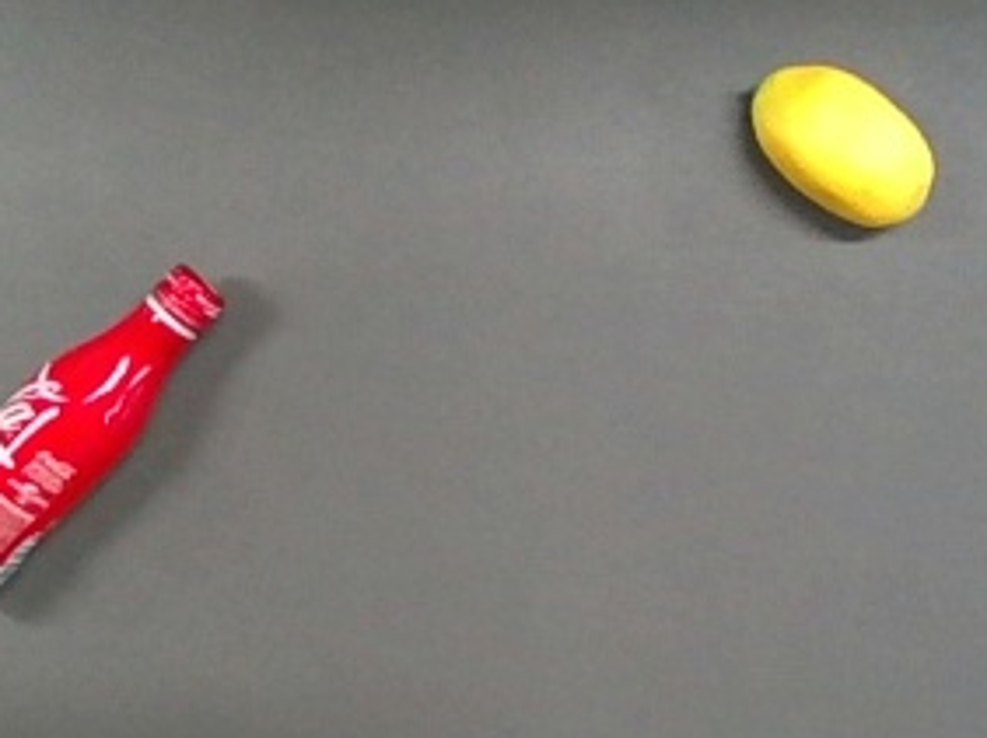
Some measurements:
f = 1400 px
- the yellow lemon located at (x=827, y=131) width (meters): 0.05
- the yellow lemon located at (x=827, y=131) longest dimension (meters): 0.08
